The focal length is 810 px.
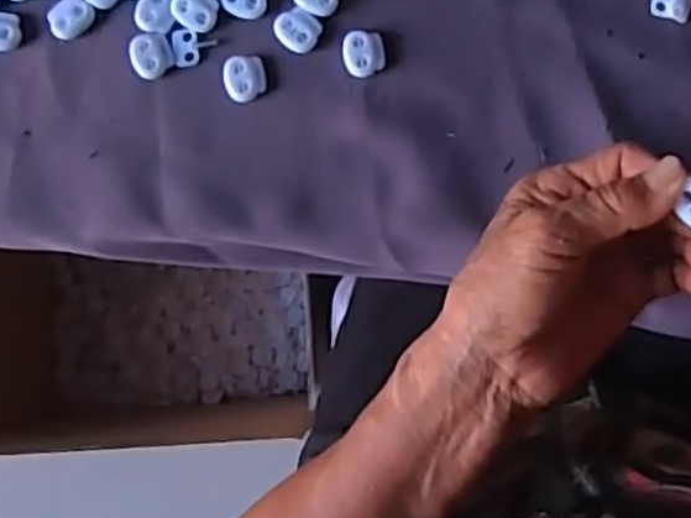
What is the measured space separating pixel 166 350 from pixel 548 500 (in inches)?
24.84

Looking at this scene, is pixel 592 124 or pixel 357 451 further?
pixel 592 124

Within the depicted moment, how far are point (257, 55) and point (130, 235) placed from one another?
0.348ft

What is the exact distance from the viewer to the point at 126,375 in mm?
920

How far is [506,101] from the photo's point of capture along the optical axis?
0.369 metres

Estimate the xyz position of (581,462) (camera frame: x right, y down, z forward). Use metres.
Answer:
(0.100, 0.085, 0.338)

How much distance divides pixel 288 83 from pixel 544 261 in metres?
0.167

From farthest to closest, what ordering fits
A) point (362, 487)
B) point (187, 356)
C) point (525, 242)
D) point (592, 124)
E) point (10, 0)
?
point (187, 356) > point (10, 0) > point (592, 124) > point (362, 487) > point (525, 242)

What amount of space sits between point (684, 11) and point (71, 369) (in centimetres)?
78.9

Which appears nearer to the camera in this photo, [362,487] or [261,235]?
[362,487]

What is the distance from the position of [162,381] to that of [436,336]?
2.135 ft

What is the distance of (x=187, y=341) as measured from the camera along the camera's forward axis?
0.900m

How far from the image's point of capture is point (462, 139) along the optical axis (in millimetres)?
371

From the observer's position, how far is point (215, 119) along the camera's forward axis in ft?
1.277

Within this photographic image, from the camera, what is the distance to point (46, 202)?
402mm

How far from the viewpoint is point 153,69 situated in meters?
0.393

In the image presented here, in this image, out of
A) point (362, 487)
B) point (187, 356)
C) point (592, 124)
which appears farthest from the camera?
point (187, 356)

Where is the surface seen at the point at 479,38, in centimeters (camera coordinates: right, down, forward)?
(6.4, -10.5, 37.2)

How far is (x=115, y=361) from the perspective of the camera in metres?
0.928

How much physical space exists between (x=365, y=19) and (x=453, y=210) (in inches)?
4.00

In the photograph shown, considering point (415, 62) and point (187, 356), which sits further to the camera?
point (187, 356)

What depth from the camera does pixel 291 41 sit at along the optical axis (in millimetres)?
382

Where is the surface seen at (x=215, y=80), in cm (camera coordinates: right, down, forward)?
(-6.2, -8.7, 39.2)
